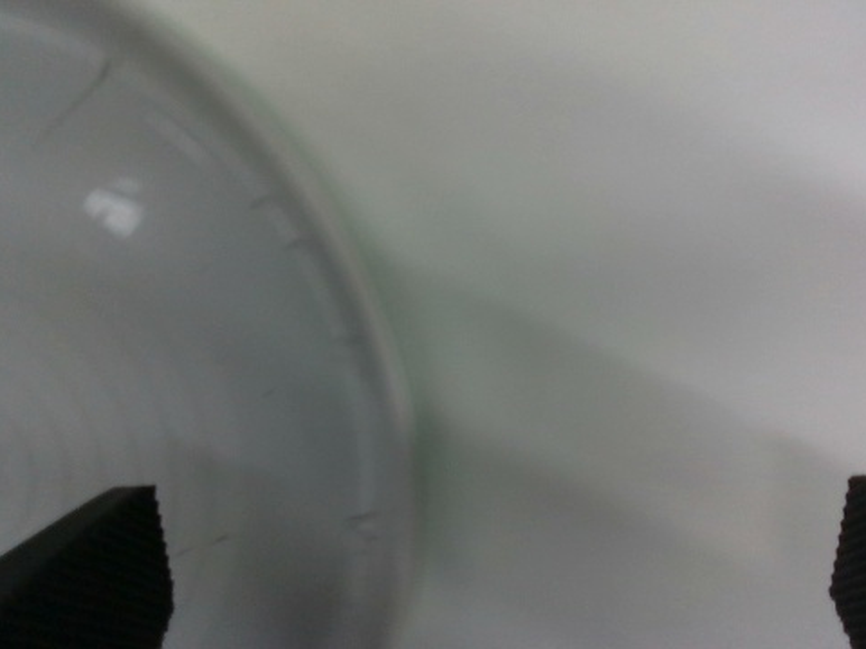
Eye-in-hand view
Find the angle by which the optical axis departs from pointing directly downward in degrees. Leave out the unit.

12

